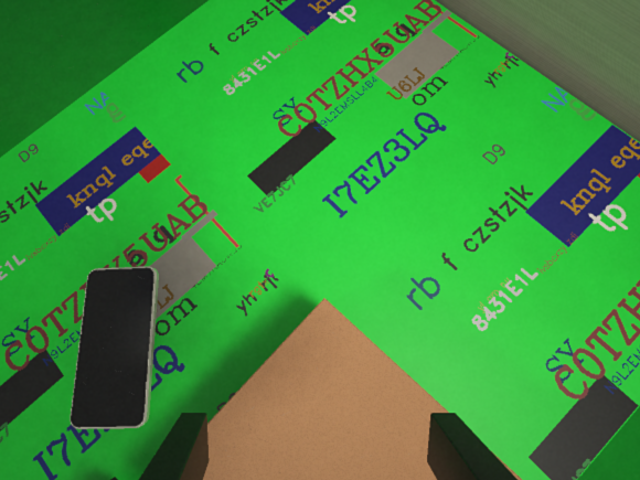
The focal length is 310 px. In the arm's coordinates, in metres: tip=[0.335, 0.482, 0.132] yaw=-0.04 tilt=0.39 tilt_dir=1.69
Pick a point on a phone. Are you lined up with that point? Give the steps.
Phone: at (116, 349)
Going straight down, the gripper lands at: (313, 381)
Gap right in the image ≈ -0.201 m
Gap up in the image ≈ 0.022 m
Image right, in the arm's axes = (cos(yaw), sin(yaw)) = (cos(-0.04), sin(-0.04)) = (0.999, -0.040)
Image up, in the arm's axes = (-sin(yaw), cos(yaw)) = (0.040, 0.999)
Move = gap right · image right + gap up · image up = -0.201 · (0.999, -0.040) + 0.022 · (0.040, 0.999) = (-0.200, 0.030) m
Goal = tip + move = (0.335, 0.482) + (-0.200, 0.030) = (0.135, 0.512) m
Distance to move = √((-0.200)² + 0.030²) = 0.202 m
Lined up (within 0.02 m)? 0.202 ≥ 0.02, so no
